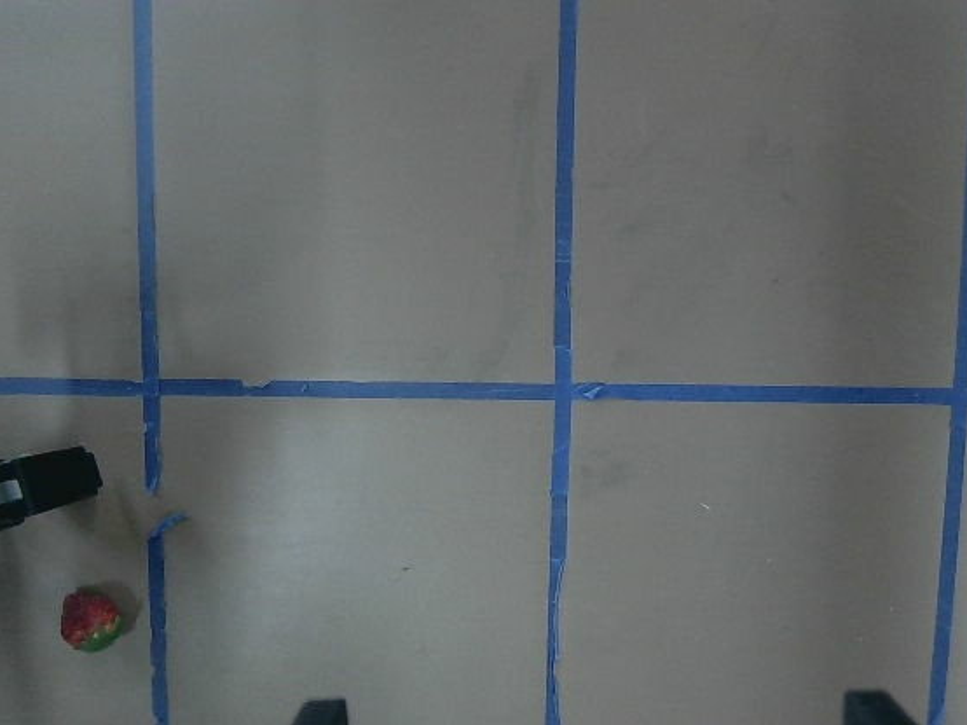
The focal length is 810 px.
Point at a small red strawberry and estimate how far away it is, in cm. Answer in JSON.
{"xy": [91, 615], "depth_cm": 47.4}
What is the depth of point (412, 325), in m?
0.477
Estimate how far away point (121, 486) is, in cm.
48.7
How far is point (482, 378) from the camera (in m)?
0.481
